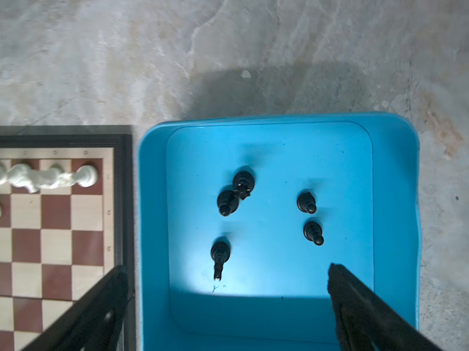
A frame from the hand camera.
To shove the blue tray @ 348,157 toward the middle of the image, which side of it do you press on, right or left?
right
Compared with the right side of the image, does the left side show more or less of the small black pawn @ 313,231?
less
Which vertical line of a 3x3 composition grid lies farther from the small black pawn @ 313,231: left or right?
left
